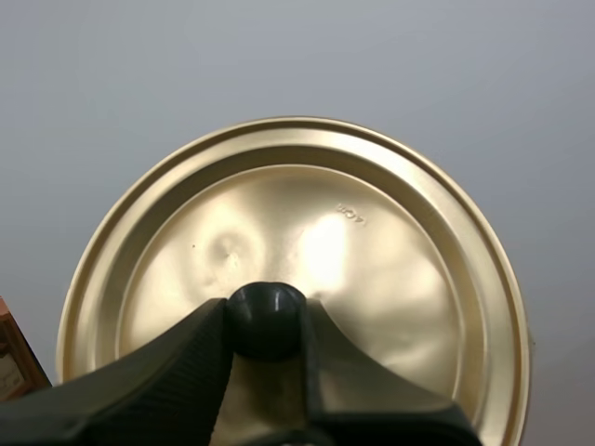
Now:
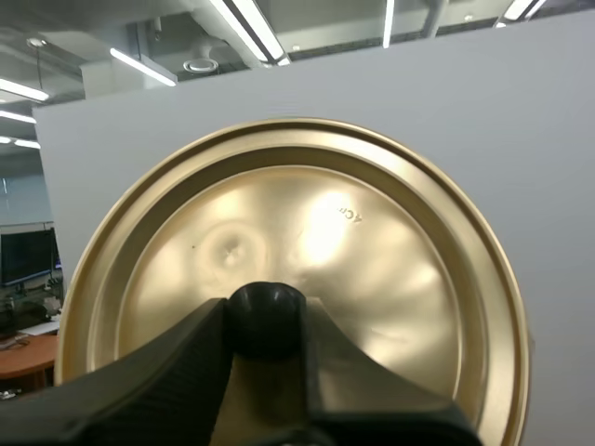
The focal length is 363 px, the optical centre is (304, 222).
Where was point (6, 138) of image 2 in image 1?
out of view
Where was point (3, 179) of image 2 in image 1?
out of view
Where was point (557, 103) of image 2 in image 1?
out of view
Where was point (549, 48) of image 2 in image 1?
out of view
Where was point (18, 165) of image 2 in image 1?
out of view
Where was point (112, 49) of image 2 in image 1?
out of view
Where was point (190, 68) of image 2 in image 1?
out of view
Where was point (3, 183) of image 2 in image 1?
out of view
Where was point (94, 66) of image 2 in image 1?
out of view
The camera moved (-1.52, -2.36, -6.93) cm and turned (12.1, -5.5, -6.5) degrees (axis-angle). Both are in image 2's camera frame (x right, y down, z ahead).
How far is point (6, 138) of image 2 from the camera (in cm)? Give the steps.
Same point in image 1: out of view, so can't triangulate
Depth by eye: about 374.1 cm
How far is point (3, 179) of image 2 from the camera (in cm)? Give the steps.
Same point in image 1: out of view, so can't triangulate
Depth by eye: about 379.7 cm
